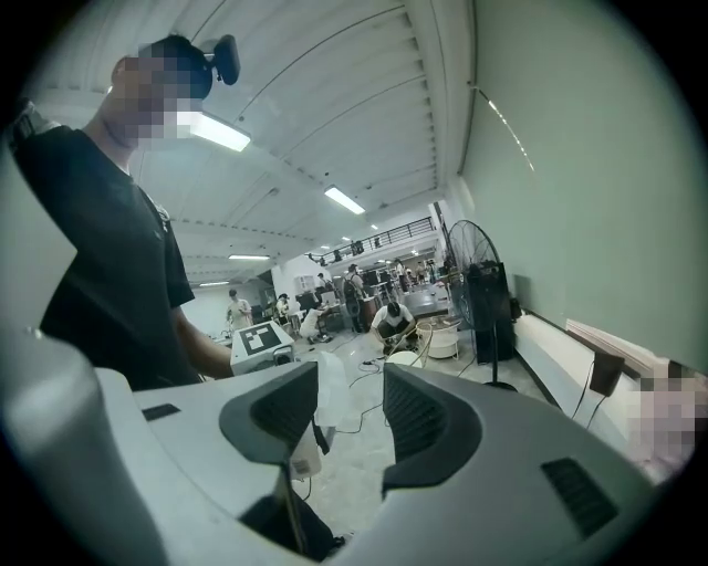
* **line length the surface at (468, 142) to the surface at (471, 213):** 1.3 meters
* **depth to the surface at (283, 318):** 4.7 meters
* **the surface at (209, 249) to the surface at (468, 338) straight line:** 5.8 meters
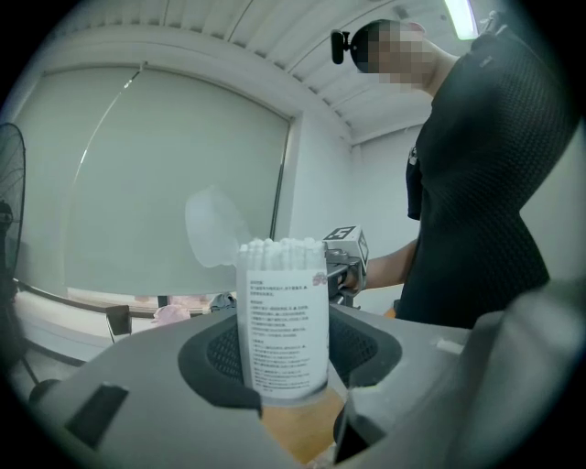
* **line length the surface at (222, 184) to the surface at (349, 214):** 1.6 meters
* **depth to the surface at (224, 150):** 1.0 meters
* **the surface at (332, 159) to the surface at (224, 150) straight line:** 1.2 meters
